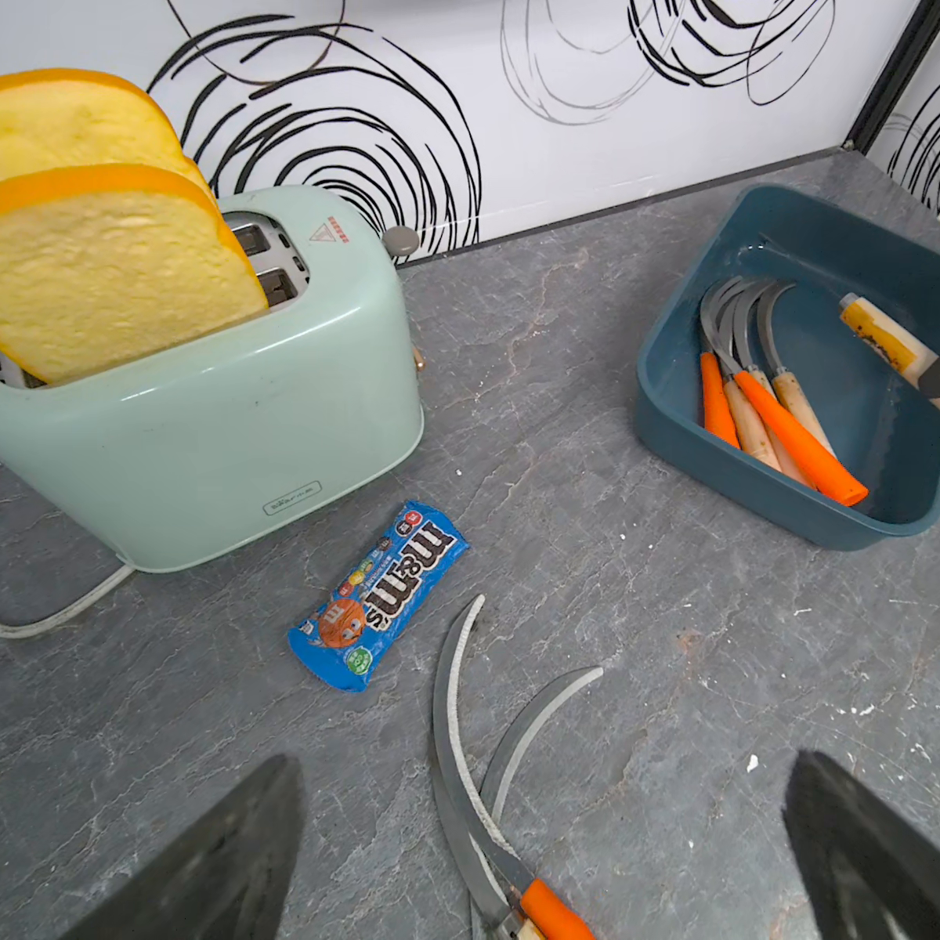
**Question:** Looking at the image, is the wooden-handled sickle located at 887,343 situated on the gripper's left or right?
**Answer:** My answer: right.

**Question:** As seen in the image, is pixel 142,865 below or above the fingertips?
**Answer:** In the image, pixel 142,865 is below the fingertips.

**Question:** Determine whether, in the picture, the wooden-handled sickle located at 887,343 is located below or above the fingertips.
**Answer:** The wooden-handled sickle located at 887,343 appears above the fingertips in the picture.

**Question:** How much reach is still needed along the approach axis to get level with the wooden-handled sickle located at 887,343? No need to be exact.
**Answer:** About 33 cm, forward only.

